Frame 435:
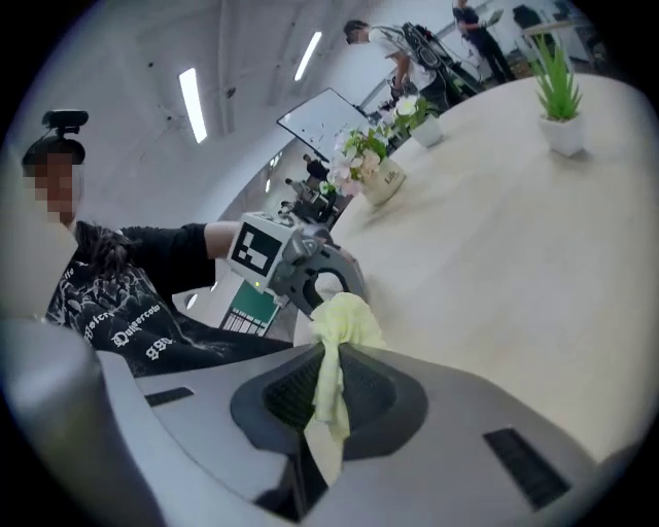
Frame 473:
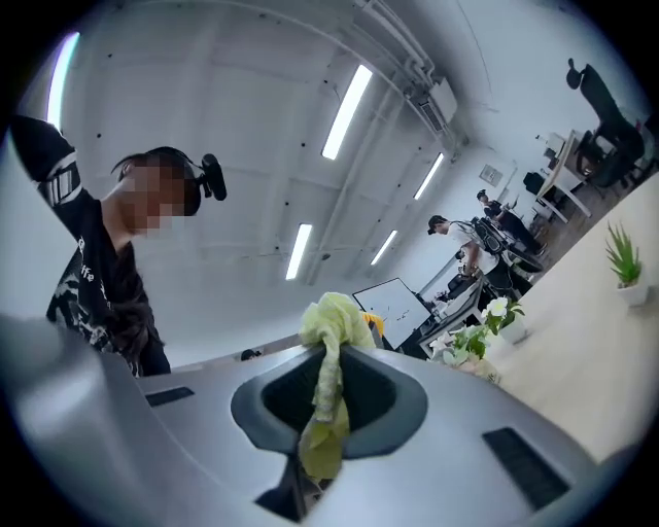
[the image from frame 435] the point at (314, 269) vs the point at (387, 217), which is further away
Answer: The point at (387, 217).
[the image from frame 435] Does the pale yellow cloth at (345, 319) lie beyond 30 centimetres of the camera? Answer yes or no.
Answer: No.
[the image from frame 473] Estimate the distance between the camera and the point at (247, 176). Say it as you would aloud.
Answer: Two hundred ten centimetres.
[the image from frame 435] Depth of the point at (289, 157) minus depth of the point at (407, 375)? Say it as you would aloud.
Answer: Three hundred eighty-three centimetres.
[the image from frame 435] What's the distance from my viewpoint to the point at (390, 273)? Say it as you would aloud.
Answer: Twenty-three centimetres.
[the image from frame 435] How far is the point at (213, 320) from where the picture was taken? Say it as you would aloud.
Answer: Three hundred fifty-four centimetres.
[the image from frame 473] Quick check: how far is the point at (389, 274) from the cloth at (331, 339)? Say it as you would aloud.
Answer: Five hundred seventy-nine centimetres.
